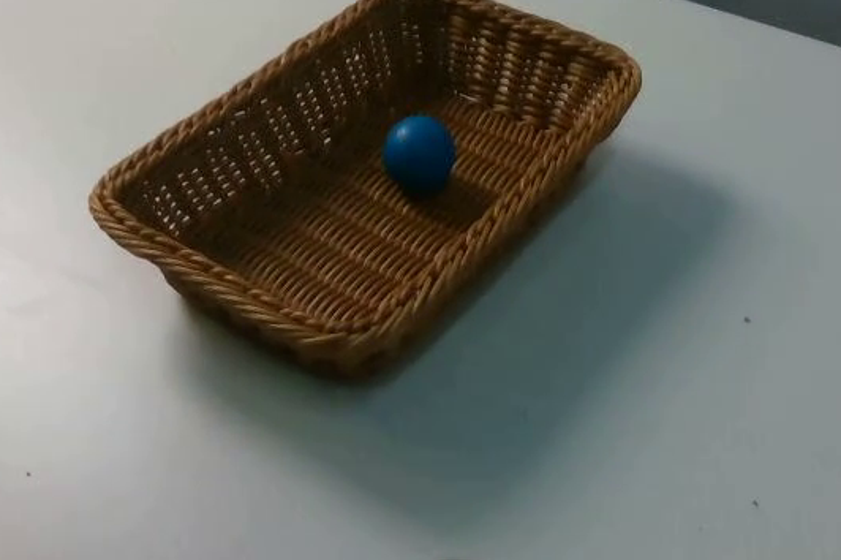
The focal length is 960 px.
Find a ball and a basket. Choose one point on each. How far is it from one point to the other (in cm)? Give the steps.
Ball: pixel (419, 151), depth: about 56.0 cm
Basket: pixel (264, 206), depth: about 58.2 cm
Difference in the image plane: about 9.8 cm
Depth difference = 58.2 - 56.0 = 2.2 cm
Straight-line distance = sqrt(difference in the image plane^2 + depth difference^2) = sqrt(9.8^2 + 2.2^2) = 10.0 cm
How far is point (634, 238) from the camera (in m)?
0.577
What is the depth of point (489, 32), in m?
0.624
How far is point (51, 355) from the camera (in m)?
0.518
